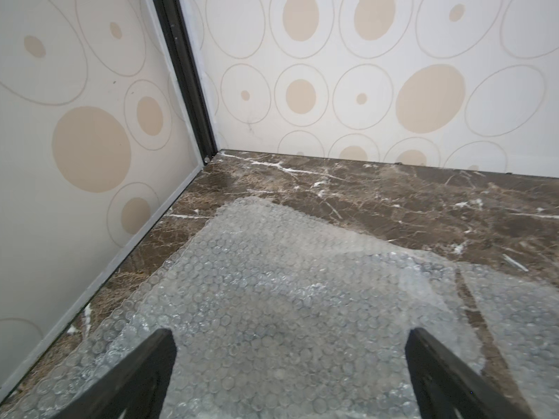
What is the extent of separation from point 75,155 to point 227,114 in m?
0.275

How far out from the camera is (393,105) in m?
0.410

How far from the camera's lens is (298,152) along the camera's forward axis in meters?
0.509

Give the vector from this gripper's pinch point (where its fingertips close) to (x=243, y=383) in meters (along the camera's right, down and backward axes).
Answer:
(-0.034, 0.086, -0.103)

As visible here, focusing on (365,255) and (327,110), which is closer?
(365,255)

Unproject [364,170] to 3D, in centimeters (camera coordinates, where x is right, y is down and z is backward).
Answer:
(15.6, -6.6, -42.1)

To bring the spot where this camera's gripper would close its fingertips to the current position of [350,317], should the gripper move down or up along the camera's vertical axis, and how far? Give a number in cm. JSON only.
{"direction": "down", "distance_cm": 4.9}

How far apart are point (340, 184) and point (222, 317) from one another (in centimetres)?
26.6

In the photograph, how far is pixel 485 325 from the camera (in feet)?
0.717

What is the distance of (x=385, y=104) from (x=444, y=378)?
1.417ft

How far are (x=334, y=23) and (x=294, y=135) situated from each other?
18.8 cm

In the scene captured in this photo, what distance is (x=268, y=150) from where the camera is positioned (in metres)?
0.526

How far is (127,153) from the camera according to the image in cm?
37.4

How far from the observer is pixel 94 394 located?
0.066 m

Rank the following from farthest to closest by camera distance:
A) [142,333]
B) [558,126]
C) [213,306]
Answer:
[558,126] → [213,306] → [142,333]

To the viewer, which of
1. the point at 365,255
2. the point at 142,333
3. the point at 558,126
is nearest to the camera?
the point at 142,333

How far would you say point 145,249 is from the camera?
32.4 centimetres

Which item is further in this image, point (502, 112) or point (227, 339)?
point (502, 112)

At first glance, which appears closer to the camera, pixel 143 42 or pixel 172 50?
pixel 143 42

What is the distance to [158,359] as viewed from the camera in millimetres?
86

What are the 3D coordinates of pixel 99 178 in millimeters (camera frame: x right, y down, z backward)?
(-249, -41, -338)

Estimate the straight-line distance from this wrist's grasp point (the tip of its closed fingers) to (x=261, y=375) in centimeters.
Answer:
13.6

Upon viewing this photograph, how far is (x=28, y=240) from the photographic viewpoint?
0.268 meters

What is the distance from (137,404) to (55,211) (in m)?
0.311

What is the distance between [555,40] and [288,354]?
0.519 meters

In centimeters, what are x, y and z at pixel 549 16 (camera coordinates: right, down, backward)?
(36.3, -24.3, -29.9)

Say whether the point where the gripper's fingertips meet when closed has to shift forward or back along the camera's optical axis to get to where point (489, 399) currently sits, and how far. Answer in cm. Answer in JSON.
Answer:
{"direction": "back", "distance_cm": 3.6}
